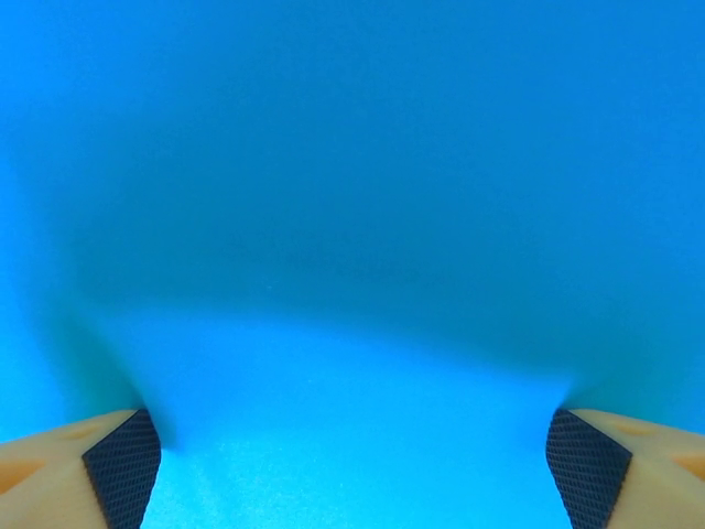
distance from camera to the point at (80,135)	0.064 meters.
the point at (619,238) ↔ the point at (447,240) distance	0.028 meters.
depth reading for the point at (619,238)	0.071 meters.
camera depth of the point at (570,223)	0.070 meters.
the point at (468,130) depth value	0.063 meters.
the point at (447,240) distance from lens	0.071 meters.
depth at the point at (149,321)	0.080 meters.
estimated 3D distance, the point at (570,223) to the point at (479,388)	0.037 meters.
